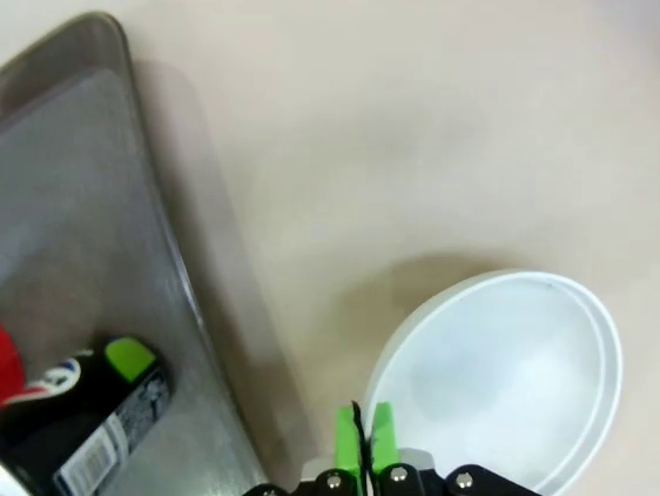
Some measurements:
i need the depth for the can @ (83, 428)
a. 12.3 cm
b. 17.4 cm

a. 12.3 cm

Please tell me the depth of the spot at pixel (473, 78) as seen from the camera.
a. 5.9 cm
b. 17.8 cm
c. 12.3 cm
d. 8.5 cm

b. 17.8 cm

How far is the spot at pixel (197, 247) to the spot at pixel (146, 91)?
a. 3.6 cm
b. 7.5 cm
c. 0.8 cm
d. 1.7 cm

b. 7.5 cm

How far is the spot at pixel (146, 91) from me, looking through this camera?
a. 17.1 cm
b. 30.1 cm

a. 17.1 cm

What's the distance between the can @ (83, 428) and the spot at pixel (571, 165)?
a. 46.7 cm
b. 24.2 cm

b. 24.2 cm

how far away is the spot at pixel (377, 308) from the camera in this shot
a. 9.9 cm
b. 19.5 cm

b. 19.5 cm

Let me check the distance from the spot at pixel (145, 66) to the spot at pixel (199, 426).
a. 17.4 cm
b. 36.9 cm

a. 17.4 cm

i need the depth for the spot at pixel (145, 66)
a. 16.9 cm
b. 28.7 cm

a. 16.9 cm

